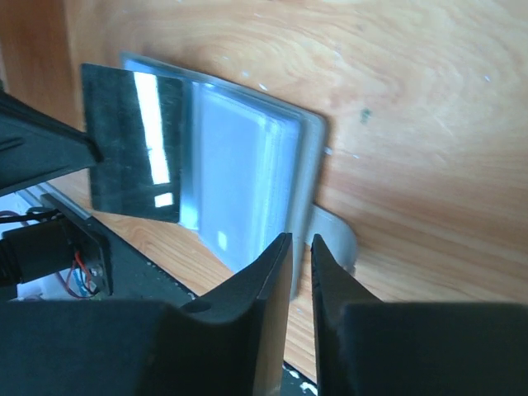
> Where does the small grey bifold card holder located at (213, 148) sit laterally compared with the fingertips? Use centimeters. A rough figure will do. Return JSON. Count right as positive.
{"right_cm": -5}
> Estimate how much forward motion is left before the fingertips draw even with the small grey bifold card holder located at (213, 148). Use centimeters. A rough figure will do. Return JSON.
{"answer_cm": 6}
